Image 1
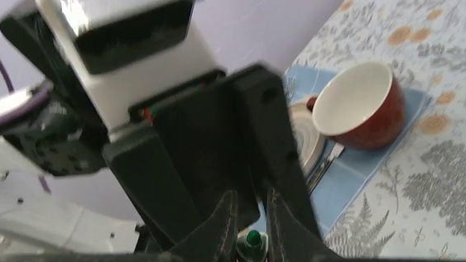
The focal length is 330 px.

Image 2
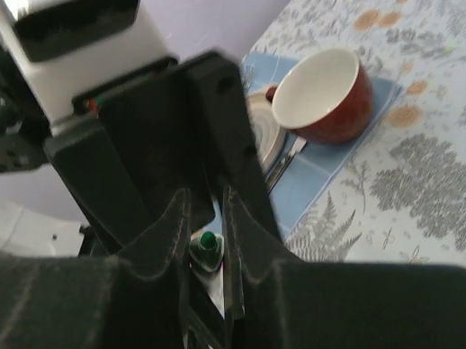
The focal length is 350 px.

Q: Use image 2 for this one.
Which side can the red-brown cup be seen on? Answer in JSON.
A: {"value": "right"}
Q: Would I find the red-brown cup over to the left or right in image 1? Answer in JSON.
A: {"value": "right"}
